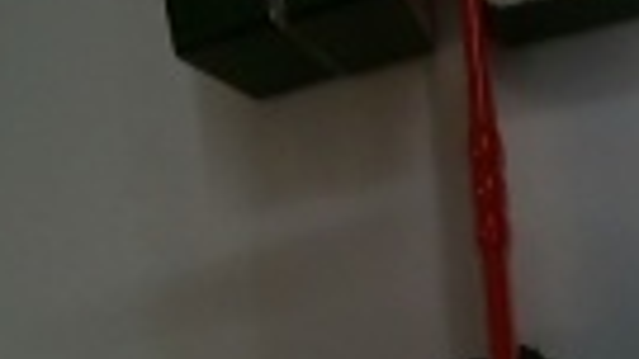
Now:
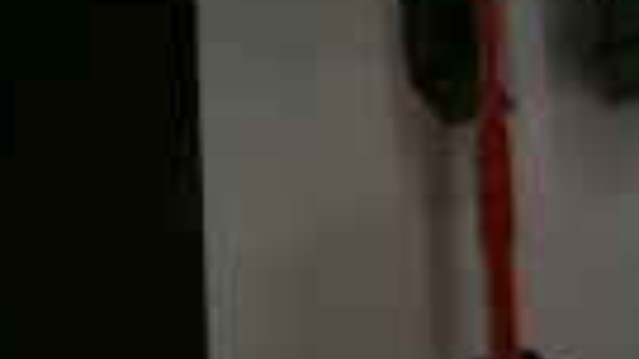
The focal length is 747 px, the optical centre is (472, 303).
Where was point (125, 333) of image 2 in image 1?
out of view
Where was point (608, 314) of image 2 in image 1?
[417, 316]
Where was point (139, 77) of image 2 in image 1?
out of view
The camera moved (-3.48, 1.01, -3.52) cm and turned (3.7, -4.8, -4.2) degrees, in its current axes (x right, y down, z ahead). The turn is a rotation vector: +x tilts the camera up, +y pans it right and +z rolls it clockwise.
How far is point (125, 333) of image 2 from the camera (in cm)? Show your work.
Match in image 1: out of view, so can't triangulate
Depth ≈ 23.5 cm
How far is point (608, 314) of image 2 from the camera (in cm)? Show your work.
Match in image 1: (417, 316)
Lens distortion: small
Without the rotation = (417, 316) rotated by (-3.7, 4.8, 4.2) degrees = (477, 362)
Parallax in x = 477 - 608 = -131 px
Pixels from centre = 477 - 472 = 5 px
Depth = (focal length × move right - pixels from centre × move ahead) / parallax = (747 × (-3.48) - 5 × (-3.52)) / (-131) = (-2599.56 - (-17.6)) / (-131) = -2581.96 / (-131) = 19.7 cm
